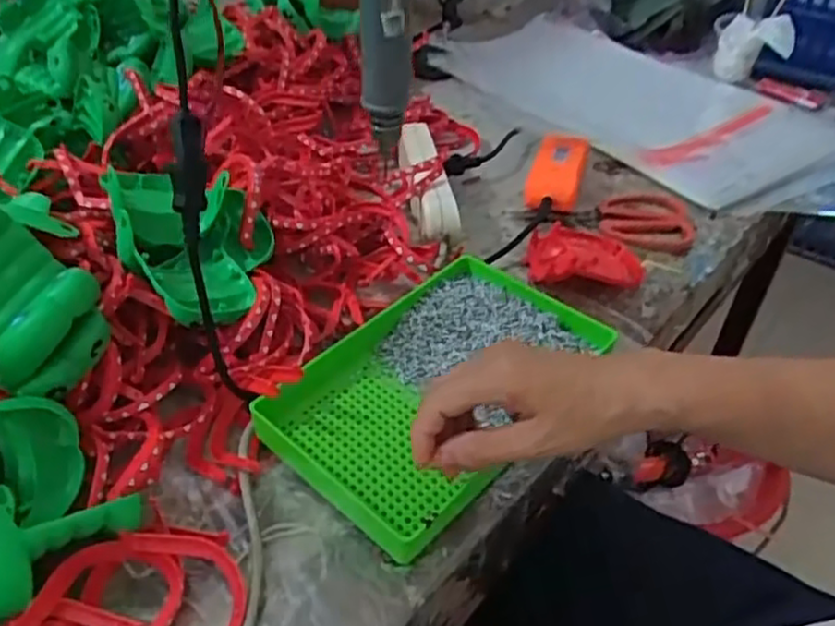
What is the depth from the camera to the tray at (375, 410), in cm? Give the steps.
Opposite edges: (321, 496), (532, 287)
True size parallel to the image plane ≈ 21.3 cm
Apparent size = √((532 − 321)² + (496 − 287)²) = 297 px
Focal length ≈ 730 px
Distance = focal length × true size ÷ apparent size = 730 × 21.3 ÷ 297 = 52.4 cm
